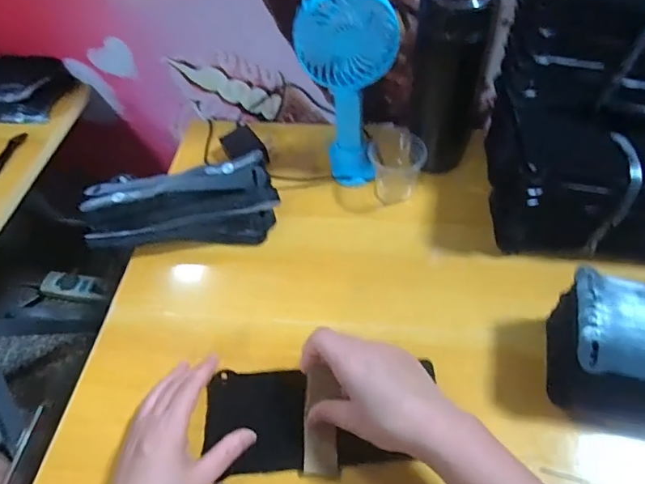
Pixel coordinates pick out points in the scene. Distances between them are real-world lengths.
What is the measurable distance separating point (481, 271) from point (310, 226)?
200 mm

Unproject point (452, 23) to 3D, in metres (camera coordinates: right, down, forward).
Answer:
(0.131, -0.220, 0.447)

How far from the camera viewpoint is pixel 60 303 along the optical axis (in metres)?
1.113

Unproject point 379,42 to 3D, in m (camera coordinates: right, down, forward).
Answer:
(0.061, -0.210, 0.474)

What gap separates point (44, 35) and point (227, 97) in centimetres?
27.3

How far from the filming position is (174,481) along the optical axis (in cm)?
34.7

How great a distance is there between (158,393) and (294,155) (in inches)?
13.71

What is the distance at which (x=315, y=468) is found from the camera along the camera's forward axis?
0.374 meters

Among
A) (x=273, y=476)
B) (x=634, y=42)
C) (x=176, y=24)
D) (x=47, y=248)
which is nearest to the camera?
(x=273, y=476)

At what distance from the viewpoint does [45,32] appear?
26.64 inches

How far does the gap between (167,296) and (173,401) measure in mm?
126

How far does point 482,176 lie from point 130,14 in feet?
1.658

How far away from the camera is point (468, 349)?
0.436 meters

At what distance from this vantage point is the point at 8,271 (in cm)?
106.8

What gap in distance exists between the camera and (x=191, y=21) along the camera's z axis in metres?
0.609

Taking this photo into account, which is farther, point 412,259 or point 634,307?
point 412,259

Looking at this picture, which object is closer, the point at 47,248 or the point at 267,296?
the point at 267,296

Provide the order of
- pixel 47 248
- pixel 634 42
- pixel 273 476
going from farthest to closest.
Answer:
pixel 47 248 > pixel 634 42 > pixel 273 476

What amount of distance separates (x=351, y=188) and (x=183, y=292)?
234 mm

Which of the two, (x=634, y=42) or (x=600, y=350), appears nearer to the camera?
(x=600, y=350)

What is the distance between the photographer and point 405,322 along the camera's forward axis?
0.464 metres

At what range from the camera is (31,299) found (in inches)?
43.32

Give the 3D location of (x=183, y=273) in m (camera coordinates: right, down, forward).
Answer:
(-0.144, 0.033, 0.487)
